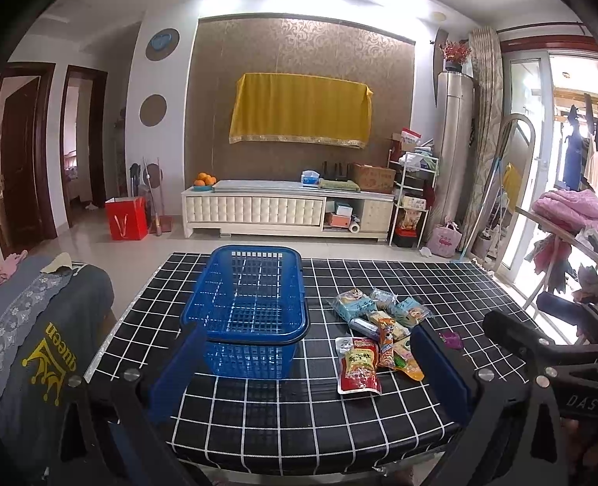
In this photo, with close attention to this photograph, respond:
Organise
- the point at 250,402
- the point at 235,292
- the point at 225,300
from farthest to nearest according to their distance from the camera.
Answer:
the point at 235,292, the point at 225,300, the point at 250,402

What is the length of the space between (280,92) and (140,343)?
6.152ft

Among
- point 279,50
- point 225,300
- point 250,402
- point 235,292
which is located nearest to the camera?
point 250,402

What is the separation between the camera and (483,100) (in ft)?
4.360

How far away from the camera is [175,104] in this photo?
1.597 meters

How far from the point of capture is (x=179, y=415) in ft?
0.790

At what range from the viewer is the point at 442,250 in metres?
1.749

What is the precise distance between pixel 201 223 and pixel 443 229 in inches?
76.11

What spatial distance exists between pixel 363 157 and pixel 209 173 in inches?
52.96

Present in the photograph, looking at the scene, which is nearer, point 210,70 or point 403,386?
point 403,386

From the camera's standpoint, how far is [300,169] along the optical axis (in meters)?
1.955

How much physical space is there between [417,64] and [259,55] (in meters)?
1.432

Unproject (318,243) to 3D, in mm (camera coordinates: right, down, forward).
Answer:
(150, 7, 1818)

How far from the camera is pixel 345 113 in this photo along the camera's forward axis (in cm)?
172.0

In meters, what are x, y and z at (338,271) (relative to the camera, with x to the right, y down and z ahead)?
(0.109, 0.080, 0.660)

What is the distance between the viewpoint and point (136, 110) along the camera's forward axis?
60.89 inches

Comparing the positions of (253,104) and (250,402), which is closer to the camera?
(250,402)

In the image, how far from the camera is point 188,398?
27.2 cm

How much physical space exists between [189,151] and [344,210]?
1.419 meters

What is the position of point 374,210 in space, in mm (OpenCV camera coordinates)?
(592, -258, 1819)

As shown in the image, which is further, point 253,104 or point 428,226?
point 428,226

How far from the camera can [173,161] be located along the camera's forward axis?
1.799 metres

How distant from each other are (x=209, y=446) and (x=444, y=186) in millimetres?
2142
